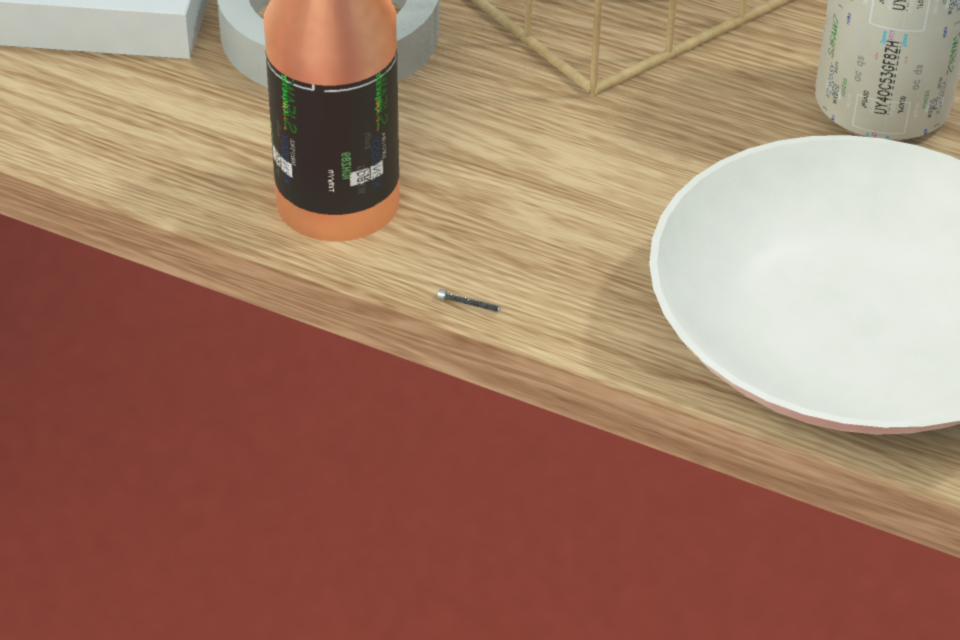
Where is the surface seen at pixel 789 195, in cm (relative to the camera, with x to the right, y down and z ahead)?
(13.1, -5.3, 93.0)

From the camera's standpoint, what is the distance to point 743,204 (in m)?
0.923

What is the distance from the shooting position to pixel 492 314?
2.968 ft

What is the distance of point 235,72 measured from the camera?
3.345 ft

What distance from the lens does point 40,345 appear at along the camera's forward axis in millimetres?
1858

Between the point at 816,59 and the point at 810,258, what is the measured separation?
145 millimetres

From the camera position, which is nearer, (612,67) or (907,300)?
(907,300)

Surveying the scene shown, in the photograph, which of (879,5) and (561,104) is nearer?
(879,5)

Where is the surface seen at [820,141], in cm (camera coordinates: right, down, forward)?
(14.4, -7.6, 92.9)

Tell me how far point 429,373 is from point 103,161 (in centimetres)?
88.3

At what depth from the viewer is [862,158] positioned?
931 millimetres

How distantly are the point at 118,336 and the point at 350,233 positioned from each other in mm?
968

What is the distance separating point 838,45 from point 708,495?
2.700 ft

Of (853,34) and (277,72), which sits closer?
(277,72)

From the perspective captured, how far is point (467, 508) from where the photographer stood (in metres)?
1.732

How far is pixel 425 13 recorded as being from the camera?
101.4 cm

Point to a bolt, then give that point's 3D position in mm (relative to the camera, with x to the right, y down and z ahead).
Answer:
(465,300), at (-6, -8, 906)

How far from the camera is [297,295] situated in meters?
0.930
